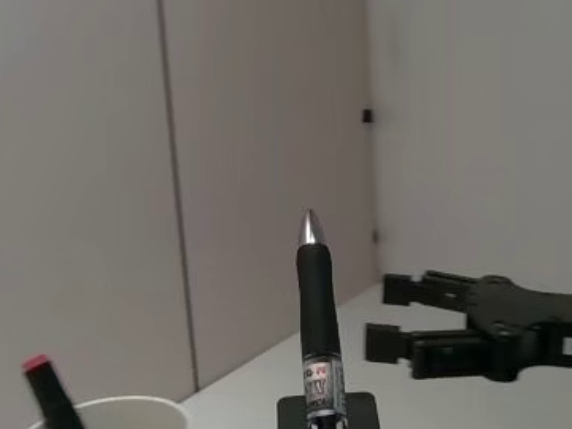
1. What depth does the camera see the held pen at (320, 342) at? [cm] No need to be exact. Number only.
18
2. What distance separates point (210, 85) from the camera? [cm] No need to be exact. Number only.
60
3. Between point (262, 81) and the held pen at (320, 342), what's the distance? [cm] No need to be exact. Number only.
52
